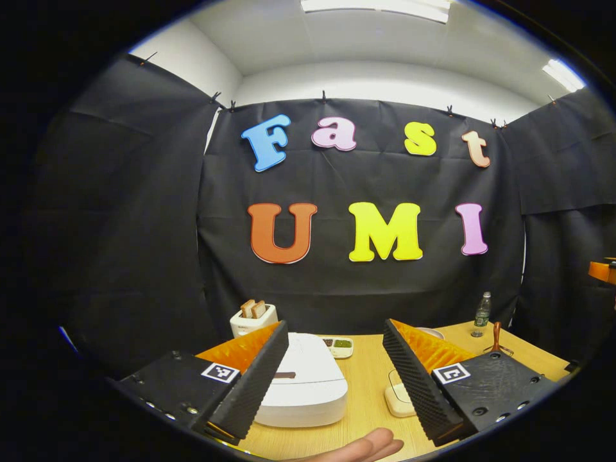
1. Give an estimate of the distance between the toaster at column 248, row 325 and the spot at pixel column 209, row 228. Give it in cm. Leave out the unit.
54.1
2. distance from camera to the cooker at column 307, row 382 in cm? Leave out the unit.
27.1
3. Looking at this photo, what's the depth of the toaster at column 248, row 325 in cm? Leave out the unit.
55.9
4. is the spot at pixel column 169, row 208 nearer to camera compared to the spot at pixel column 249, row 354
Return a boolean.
False
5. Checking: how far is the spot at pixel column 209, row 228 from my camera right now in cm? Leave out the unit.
87.9
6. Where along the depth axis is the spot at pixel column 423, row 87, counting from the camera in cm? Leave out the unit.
89.1
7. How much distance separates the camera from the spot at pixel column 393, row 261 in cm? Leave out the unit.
84.4
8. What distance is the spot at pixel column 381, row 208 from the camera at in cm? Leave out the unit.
87.7
